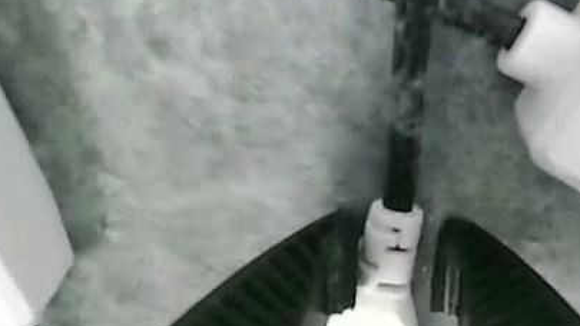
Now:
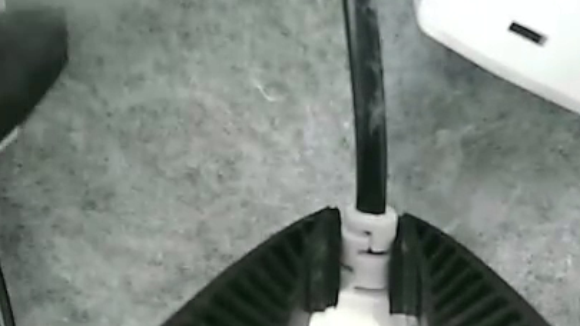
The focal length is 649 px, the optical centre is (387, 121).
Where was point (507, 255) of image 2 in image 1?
out of view
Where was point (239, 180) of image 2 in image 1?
hidden
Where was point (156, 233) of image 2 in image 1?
hidden
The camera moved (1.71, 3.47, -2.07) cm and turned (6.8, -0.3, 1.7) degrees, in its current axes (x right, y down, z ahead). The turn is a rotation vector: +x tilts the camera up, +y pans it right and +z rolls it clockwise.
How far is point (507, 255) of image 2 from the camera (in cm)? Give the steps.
Match in image 1: out of view, so can't triangulate
Depth ≈ 15.5 cm
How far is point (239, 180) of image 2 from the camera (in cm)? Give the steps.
Match in image 1: hidden, so can't triangulate
Depth ≈ 15.1 cm
